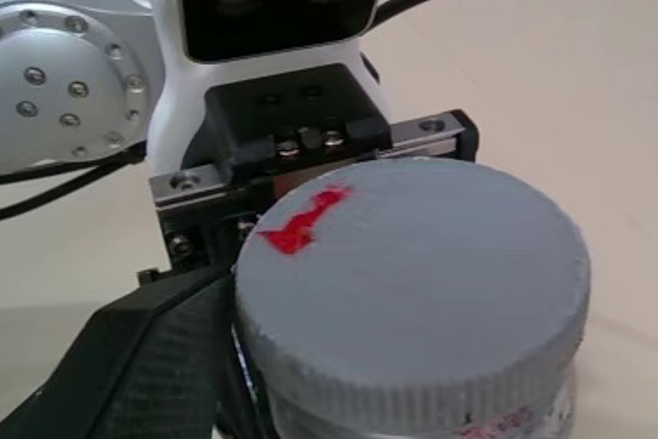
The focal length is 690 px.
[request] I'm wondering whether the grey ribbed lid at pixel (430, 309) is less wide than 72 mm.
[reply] Yes
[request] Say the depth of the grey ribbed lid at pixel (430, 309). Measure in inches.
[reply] About 3.5 in.
